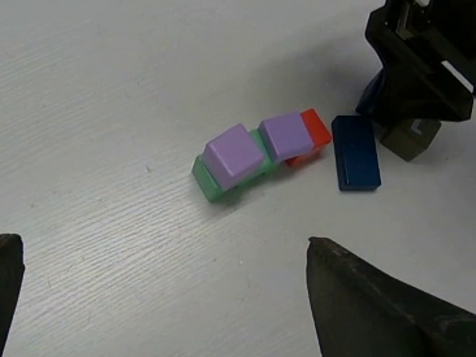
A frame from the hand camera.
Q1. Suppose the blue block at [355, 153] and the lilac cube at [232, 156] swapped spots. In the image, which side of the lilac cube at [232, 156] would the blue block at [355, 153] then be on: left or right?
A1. left

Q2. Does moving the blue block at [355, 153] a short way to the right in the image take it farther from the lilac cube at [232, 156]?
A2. yes

